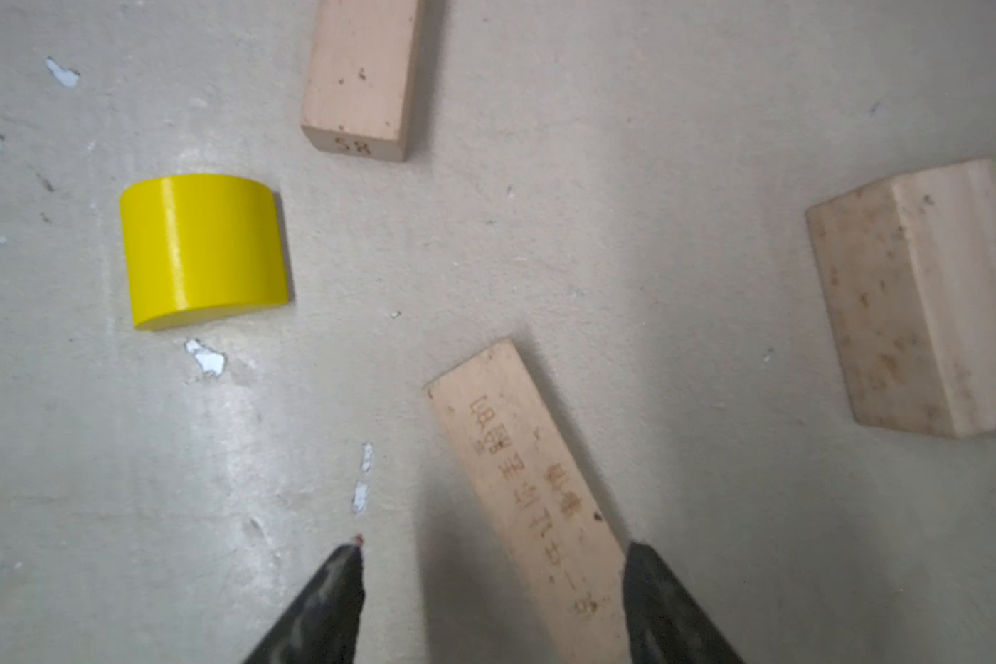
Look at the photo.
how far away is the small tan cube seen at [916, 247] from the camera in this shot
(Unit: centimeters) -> 11.2 centimeters
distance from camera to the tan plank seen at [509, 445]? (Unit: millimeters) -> 116 millimeters
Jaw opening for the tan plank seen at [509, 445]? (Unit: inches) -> 0.9 inches
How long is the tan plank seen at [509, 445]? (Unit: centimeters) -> 7.5 centimeters
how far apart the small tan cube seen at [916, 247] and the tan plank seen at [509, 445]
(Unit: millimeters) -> 105 millimeters
